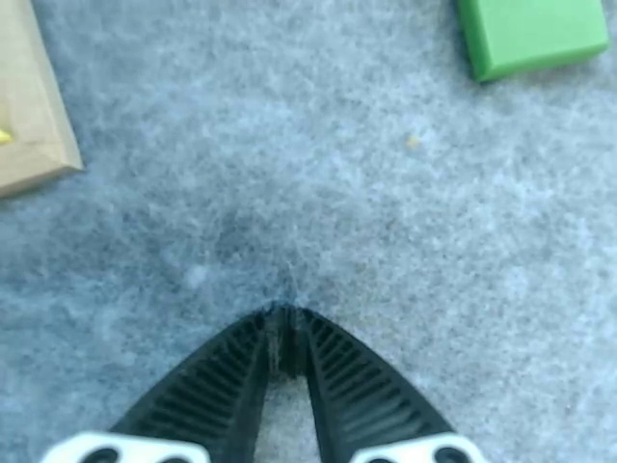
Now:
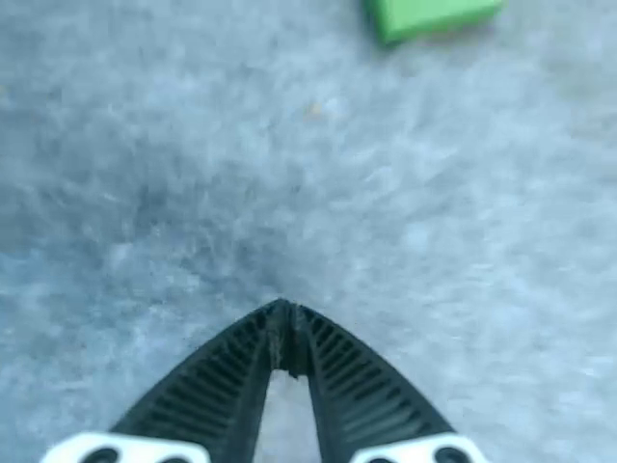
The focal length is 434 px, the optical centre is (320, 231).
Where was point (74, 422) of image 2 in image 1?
hidden
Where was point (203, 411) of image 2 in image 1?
on the gripper
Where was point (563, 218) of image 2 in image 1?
out of view
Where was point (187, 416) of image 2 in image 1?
on the gripper
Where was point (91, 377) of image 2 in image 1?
hidden
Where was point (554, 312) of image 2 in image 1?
out of view
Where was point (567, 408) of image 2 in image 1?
out of view
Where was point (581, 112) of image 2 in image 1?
out of view
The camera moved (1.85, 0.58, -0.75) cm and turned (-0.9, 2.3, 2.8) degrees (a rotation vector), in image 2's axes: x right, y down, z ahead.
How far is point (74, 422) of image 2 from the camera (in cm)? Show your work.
Same point in image 1: hidden, so can't triangulate
Estimated depth ≈ 11.9 cm
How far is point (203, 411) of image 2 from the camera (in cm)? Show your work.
Same point in image 1: it moves with the camera, so can't triangulate
Estimated depth ≈ 8.4 cm
